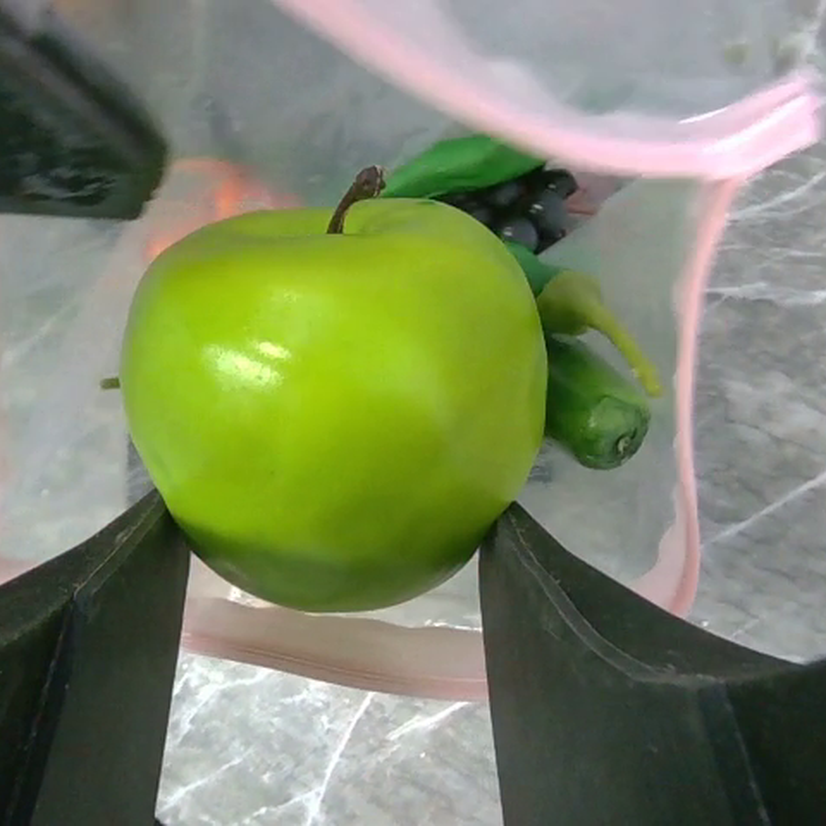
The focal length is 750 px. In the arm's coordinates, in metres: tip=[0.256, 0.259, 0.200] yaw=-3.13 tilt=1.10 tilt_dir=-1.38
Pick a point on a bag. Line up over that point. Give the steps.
Bag: at (16, 279)
Spot straight below the gripper: (337, 503)
Error right in the image ≈ -0.266 m
Error up in the image ≈ 0.146 m
Image right, in the arm's axes = (cos(yaw), sin(yaw)) = (cos(-3.13), sin(-3.13)) = (-1.000, -0.012)
Image up, in the arm's axes = (-sin(yaw), cos(yaw)) = (0.012, -1.000)
Move = error right × image right + error up × image up = -0.266 × (-1.000, -0.012) + 0.146 × (0.012, -1.000) = (0.268, -0.143) m
Goal = tip + move = (0.256, 0.259) + (0.268, -0.143) = (0.524, 0.116) m
Distance to move = √(0.268² + (-0.143)²) = 0.304 m
Lined up to begin with (within 0.02 m)? 0.304 ≥ 0.02, so no
